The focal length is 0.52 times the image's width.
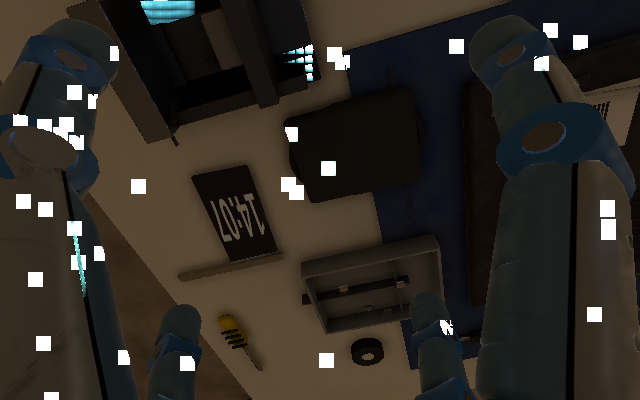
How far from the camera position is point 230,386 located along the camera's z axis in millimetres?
2157

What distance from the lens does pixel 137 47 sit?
0.30 m

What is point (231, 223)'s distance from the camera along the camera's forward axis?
0.51 meters

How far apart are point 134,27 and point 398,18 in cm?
26.5

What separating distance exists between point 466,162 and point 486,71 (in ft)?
1.32

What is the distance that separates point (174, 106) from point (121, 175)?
17.5 cm

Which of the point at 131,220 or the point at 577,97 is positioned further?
the point at 131,220

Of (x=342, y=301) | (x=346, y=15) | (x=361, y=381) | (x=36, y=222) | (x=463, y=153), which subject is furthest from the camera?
(x=361, y=381)

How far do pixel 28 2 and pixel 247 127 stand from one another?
0.806 feet

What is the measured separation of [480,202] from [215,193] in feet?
1.23

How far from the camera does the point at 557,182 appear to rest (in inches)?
2.16

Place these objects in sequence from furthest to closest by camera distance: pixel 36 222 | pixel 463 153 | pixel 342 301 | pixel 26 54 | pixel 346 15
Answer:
pixel 342 301 → pixel 463 153 → pixel 346 15 → pixel 26 54 → pixel 36 222

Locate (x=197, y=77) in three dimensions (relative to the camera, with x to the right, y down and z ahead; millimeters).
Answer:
(-130, -130, 362)

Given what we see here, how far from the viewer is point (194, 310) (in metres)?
0.17

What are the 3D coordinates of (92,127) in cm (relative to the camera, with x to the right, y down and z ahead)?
(-5.1, -1.6, 7.6)

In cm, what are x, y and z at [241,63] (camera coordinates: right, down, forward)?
(-7.5, -13.0, 32.6)

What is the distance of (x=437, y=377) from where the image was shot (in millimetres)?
127

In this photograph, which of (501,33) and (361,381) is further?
(361,381)

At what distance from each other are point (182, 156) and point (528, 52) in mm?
435

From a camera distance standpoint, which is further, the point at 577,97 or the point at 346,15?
the point at 346,15

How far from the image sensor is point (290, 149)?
44.0 centimetres

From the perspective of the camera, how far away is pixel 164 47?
33.9cm

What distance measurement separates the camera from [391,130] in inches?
16.56
